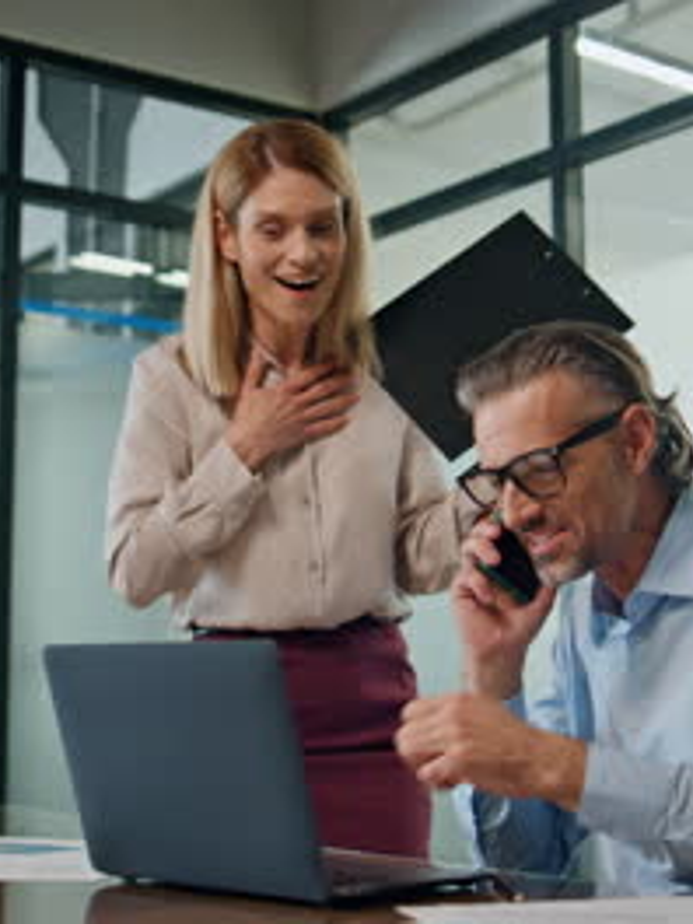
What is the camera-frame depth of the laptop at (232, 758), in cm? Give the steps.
Edge pixels: (93, 867), (483, 870)
True size parallel to the image plane: about 29.7 cm
Size in the image = sqrt((483 - 93)^2 + (870 - 867)^2) = 390 px
Focal length: about 1610 px
Depth = focal length * true size / size in the image = 1610 * 29.7 / 390 = 122.6 cm
